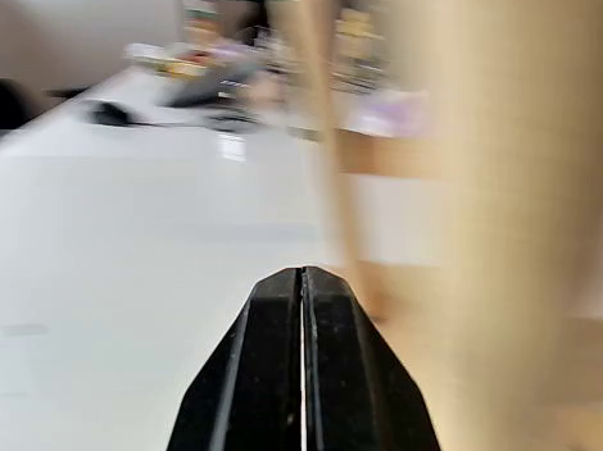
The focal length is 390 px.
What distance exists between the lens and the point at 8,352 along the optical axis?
0.249 m

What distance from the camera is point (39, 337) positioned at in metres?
0.262

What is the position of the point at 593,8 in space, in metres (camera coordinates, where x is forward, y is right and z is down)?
(0.061, 0.043, -0.032)

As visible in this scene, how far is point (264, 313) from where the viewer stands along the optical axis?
0.239ft

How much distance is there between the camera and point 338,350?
0.064m

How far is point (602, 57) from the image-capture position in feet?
0.209

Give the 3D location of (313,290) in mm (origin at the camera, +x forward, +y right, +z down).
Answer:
(80, 3, 14)

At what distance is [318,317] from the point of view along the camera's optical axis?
0.071m

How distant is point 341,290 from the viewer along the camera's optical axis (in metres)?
0.080

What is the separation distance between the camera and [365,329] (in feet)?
0.227

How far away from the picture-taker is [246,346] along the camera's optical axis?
6.5 cm
